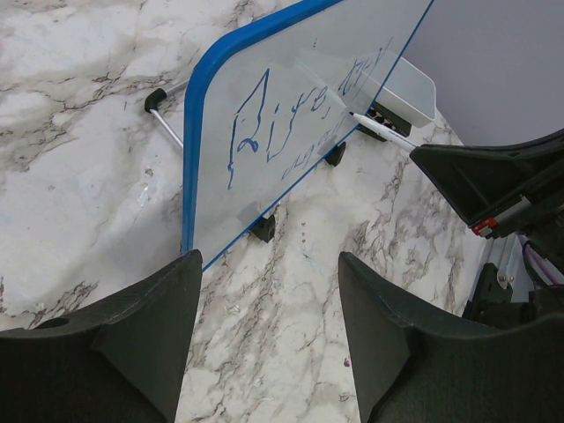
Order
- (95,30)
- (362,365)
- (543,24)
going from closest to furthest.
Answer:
(362,365)
(95,30)
(543,24)

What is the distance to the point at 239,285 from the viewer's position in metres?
0.324

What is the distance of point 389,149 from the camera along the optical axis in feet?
1.625

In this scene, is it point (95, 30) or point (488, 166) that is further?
point (95, 30)

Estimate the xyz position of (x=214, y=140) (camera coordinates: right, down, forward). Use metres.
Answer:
(-0.031, -0.033, 0.153)

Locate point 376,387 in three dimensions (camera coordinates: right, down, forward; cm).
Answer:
(2.4, 4.4, 8.9)

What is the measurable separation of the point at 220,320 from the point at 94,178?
0.160 meters

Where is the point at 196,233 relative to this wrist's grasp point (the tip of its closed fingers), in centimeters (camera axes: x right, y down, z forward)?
(-4.8, -0.8, 6.6)

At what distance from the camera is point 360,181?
0.446m

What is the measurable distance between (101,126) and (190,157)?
195 mm

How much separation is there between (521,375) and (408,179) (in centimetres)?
49.1

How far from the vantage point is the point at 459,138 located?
61.3 cm

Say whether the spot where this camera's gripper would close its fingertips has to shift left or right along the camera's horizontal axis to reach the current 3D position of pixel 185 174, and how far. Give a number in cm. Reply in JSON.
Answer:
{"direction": "left", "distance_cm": 3.9}

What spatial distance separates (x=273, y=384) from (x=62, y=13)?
0.381 meters

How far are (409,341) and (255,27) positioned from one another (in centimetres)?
11.2

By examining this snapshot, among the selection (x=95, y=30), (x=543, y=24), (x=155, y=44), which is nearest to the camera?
(x=95, y=30)

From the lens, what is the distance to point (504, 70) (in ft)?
1.771

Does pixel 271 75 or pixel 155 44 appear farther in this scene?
pixel 155 44

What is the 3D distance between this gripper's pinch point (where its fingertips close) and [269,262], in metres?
0.200

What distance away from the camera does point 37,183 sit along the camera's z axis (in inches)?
10.19

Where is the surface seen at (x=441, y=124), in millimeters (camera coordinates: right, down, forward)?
(272, -158, 594)

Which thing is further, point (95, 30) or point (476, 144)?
point (476, 144)

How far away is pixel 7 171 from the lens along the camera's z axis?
0.251 metres

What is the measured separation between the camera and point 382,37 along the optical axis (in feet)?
0.838

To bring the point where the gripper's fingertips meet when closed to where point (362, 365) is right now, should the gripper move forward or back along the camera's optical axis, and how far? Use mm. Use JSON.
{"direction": "back", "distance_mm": 45}

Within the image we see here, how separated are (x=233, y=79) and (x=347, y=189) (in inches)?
12.37

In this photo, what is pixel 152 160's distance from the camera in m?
0.310
